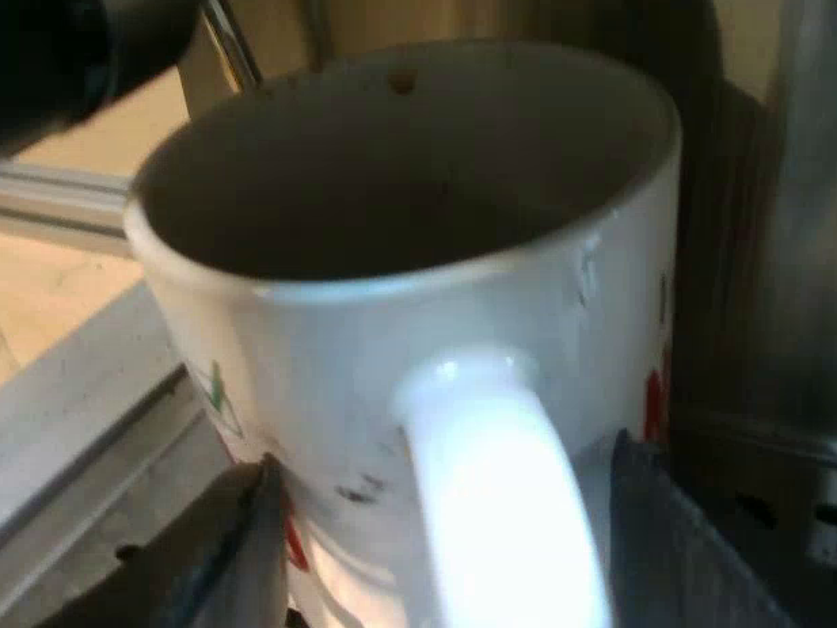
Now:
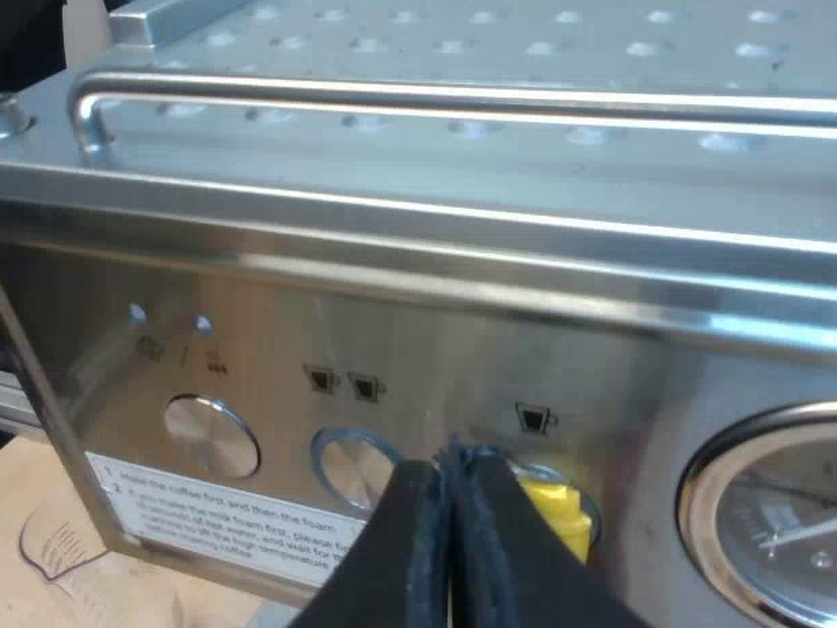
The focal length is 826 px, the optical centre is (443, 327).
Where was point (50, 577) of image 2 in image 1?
out of view
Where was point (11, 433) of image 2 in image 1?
out of view
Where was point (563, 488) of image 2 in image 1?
out of view
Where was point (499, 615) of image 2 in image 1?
on the gripper
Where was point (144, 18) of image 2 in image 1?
out of view
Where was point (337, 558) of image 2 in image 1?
out of view
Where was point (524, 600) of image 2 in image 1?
on the gripper
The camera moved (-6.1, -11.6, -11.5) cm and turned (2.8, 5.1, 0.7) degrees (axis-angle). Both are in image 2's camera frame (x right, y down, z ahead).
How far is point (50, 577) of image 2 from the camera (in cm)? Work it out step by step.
In image 1: out of view, so can't triangulate
Estimated depth ≈ 47.8 cm
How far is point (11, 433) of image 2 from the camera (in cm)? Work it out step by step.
In image 1: out of view, so can't triangulate
Estimated depth ≈ 58.2 cm
